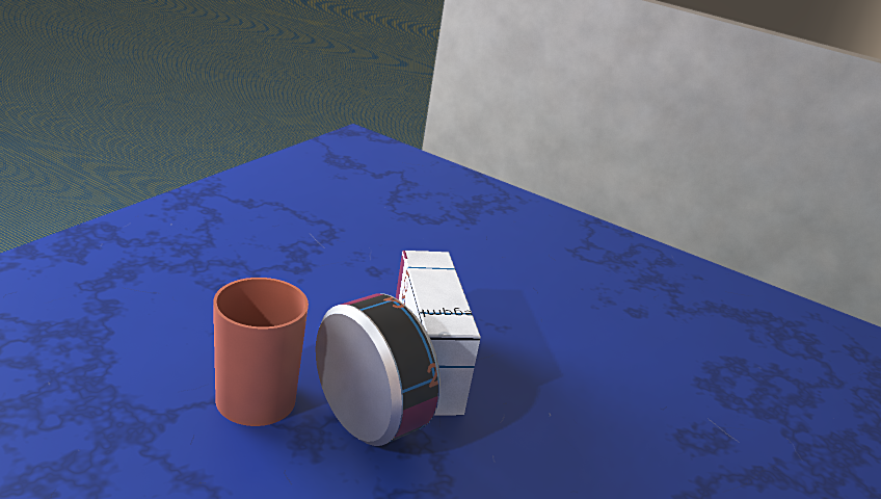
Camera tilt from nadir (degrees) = 61
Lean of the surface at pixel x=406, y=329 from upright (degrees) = 66
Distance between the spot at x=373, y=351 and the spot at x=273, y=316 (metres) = 0.089
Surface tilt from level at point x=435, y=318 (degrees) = 0
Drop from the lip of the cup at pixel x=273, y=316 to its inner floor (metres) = 0.065
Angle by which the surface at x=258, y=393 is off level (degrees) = 88
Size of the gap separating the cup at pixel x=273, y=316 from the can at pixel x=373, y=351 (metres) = 0.008
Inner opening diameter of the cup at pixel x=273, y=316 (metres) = 0.050
